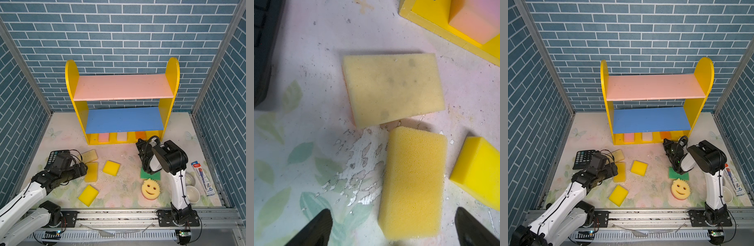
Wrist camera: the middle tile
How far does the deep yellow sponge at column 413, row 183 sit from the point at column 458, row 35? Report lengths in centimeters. 20.4
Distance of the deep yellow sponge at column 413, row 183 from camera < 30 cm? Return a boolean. True
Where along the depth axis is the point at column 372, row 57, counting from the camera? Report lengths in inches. 6.1
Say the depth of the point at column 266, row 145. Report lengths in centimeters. 14.2
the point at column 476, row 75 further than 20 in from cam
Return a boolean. False
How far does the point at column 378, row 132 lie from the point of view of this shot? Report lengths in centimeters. 16.9
